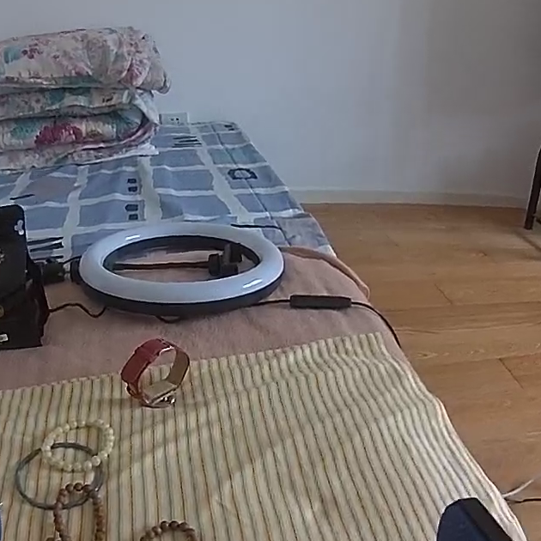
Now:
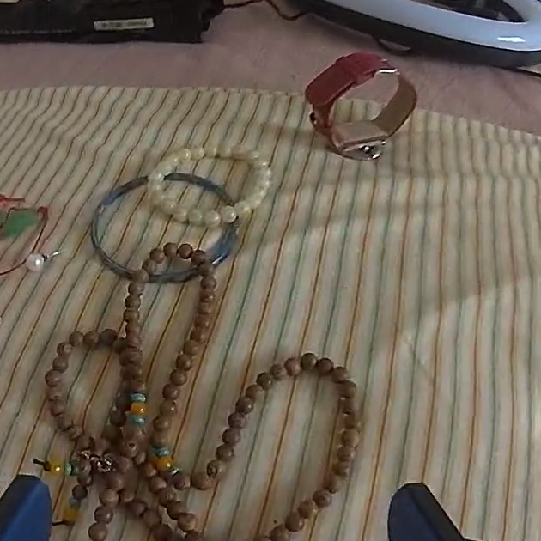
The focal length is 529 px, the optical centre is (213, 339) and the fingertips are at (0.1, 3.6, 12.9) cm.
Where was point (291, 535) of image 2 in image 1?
out of view
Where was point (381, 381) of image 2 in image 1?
[208, 524]
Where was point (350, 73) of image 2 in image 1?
[145, 357]
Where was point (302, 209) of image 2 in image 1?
[136, 447]
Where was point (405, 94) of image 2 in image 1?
[181, 358]
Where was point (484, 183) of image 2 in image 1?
[243, 396]
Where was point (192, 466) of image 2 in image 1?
out of view
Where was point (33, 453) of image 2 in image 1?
out of view
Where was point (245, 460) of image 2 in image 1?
out of view
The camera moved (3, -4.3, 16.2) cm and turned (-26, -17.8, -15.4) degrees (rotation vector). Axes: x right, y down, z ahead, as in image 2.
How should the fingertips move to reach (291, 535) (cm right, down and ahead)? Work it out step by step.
Match in image 1: out of view, so can't triangulate
Depth by eye ≈ 17.2 cm
Right of the camera ≈ 2.7 cm
Down from the camera ≈ 6.7 cm
From the fingertips = (right, down, depth) - fingertips = (2.7, 6.7, 17.2) - (0.1, 3.6, 12.9) = (2.6, 3.1, 4.3) cm
If I closed now, would that point be between the fingertips? no
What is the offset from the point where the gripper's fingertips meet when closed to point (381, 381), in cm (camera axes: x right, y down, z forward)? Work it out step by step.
Match in image 1: (208, 524)
Lens distortion: too large to triangulate
Depth by eye ≈ 19.7 cm
Right of the camera ≈ 6.5 cm
Down from the camera ≈ 1.6 cm
From the fingertips = (right, down, depth) - fingertips = (6.5, 1.6, 19.7) - (0.1, 3.6, 12.9) = (6.4, -2.0, 6.8) cm
If I closed now, would that point be between the fingertips? no
